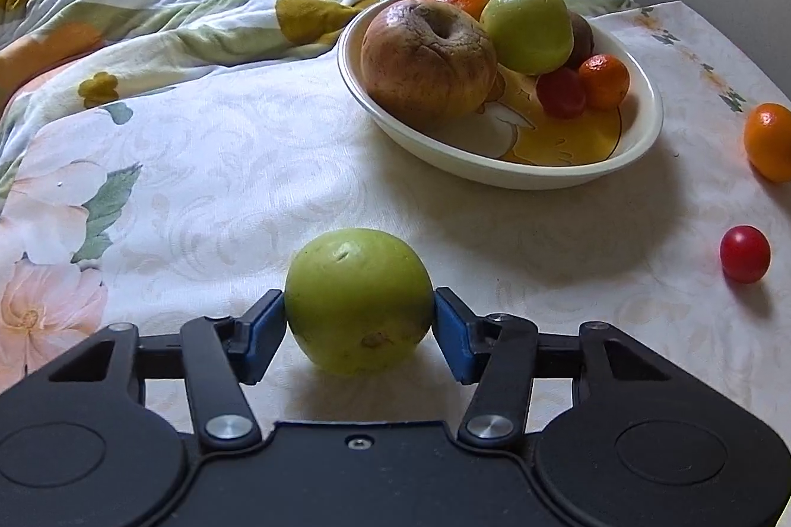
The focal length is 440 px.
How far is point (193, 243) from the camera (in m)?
0.20
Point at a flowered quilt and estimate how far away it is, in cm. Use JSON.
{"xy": [21, 176], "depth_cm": 22.9}
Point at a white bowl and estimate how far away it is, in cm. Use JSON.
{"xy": [641, 112], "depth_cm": 21.7}
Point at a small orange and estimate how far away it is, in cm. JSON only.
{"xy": [604, 77], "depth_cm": 22.3}
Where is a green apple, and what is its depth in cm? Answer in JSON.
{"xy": [358, 291], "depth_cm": 12.5}
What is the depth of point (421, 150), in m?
0.20
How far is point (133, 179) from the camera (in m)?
0.23
